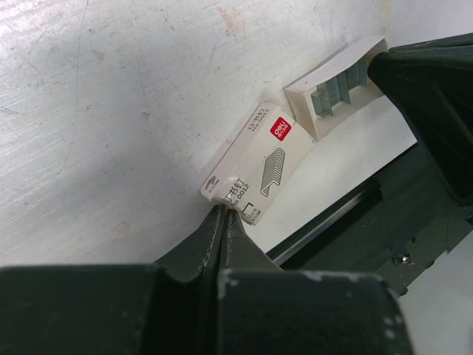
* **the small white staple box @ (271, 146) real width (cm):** 3.1
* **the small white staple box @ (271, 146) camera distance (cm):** 13.2
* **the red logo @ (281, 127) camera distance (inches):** 5.2
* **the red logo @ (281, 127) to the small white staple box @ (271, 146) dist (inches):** 0.4
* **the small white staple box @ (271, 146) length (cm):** 4.9
